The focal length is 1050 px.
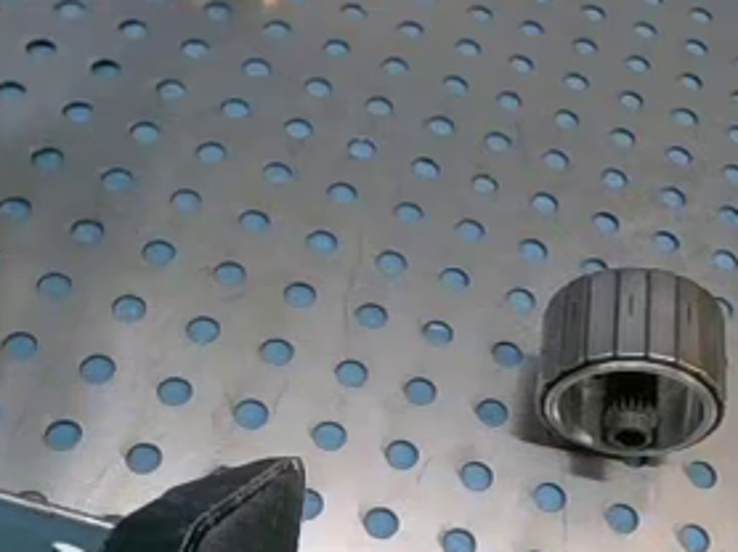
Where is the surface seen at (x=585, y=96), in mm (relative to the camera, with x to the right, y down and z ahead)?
(55, -45, 264)

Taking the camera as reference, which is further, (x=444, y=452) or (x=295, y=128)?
(x=295, y=128)

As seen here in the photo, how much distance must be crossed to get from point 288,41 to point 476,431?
0.368ft

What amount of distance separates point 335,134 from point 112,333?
0.07 m

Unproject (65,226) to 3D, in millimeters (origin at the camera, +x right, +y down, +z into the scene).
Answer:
(-59, -9, 214)

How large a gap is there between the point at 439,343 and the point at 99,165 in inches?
3.11

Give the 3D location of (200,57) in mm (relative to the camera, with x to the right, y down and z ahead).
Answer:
(-38, -49, 252)

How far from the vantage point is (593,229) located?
23.6 cm

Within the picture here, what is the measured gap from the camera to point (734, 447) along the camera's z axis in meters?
0.20

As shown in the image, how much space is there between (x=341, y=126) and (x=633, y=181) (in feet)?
0.23

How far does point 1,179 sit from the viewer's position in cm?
21.9

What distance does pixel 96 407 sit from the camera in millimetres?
189

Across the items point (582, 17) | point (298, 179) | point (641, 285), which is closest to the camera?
point (641, 285)

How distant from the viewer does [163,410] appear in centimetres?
19.1

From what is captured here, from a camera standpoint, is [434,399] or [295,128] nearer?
[434,399]

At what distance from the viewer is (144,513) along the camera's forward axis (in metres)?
0.08

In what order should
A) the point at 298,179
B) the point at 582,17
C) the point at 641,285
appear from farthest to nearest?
1. the point at 582,17
2. the point at 298,179
3. the point at 641,285

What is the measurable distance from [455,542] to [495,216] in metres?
0.08

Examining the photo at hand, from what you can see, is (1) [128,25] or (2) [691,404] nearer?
(2) [691,404]

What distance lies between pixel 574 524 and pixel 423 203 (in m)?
0.08

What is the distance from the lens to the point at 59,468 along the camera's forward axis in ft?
0.59

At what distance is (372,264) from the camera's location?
22.0 cm

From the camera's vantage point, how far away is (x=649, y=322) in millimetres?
179
